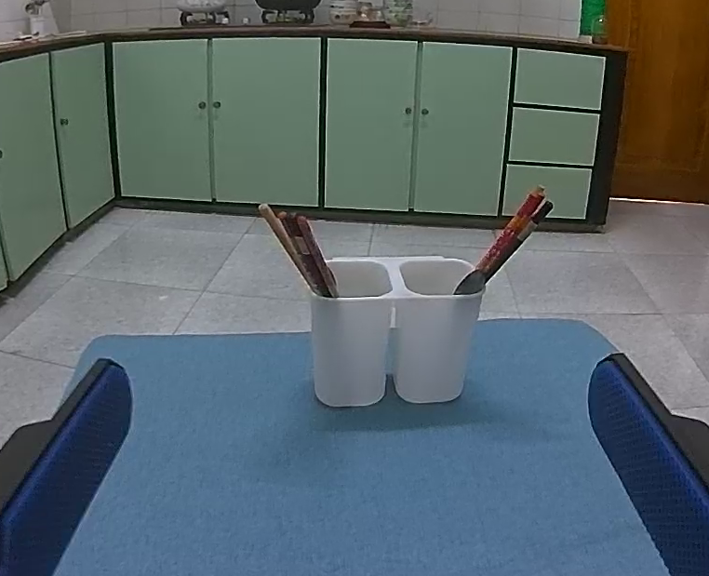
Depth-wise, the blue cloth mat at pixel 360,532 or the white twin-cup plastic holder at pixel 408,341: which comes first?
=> blue cloth mat
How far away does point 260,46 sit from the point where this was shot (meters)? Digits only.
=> 2.030
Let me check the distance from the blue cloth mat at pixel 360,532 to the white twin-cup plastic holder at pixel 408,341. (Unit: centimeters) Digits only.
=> 17.6
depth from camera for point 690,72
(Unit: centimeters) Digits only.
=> 235.6
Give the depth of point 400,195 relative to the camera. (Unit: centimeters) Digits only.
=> 225.9
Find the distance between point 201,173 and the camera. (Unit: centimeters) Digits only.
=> 229.9
